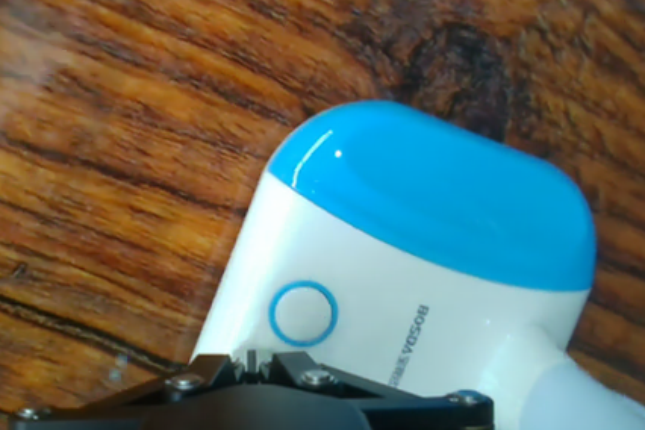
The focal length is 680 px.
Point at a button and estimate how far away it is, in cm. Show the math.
Location: (302, 314)
Opposite edges: (270, 314), (336, 314)
Apparent size = 336 - 270 = 66 px
True size: about 2.5 cm
Distance from the camera = focal length * true size / apparent size = 680 * 2.5 / 66 = 25.8 cm
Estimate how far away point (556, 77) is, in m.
0.300
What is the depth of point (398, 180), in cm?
26.2
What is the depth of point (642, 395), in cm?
35.4
